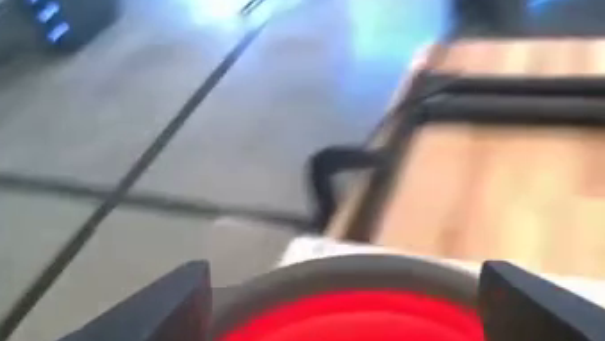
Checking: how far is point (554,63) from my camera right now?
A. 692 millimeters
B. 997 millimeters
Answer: A
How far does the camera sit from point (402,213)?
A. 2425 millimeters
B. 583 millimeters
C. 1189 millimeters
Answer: B
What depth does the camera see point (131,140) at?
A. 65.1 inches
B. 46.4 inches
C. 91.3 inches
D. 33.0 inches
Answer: C
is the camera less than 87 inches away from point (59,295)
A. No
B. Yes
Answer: B
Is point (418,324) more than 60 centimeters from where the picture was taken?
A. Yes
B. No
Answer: B
